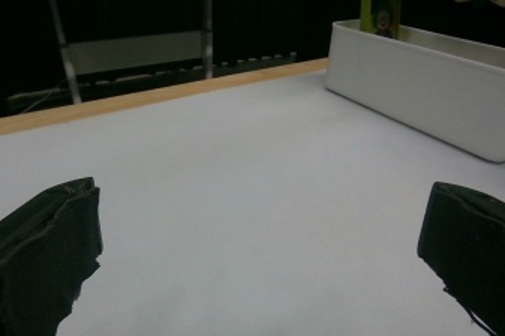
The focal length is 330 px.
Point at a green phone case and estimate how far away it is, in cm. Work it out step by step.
Pixel: (381, 17)
Edges: (360, 19), (399, 19)
Size in pixels = 399 - 360 = 39 px
Physical size ≈ 5.0 cm
Distance = focal length * physical size / size in pixels = 330 * 5.0 / 39 = 42.3 cm
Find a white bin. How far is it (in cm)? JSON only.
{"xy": [436, 105], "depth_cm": 37.3}
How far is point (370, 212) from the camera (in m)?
0.284
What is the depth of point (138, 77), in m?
2.182
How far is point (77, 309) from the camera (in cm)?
20.1
